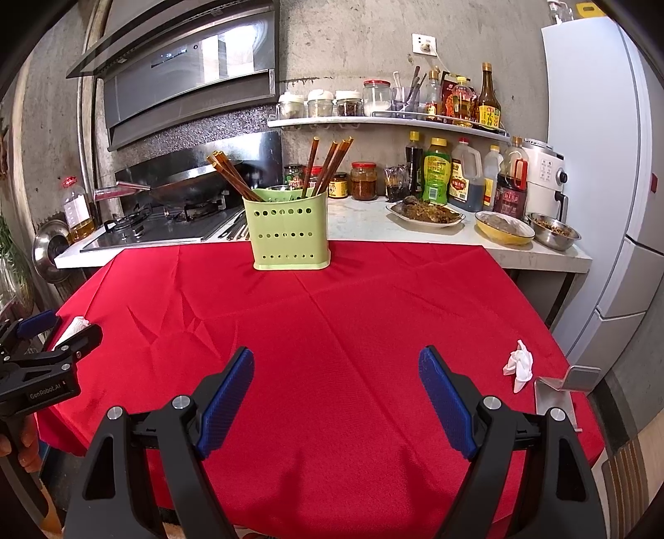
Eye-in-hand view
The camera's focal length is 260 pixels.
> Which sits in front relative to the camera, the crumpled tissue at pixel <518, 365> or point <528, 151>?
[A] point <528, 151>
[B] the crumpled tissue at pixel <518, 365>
[B] the crumpled tissue at pixel <518, 365>
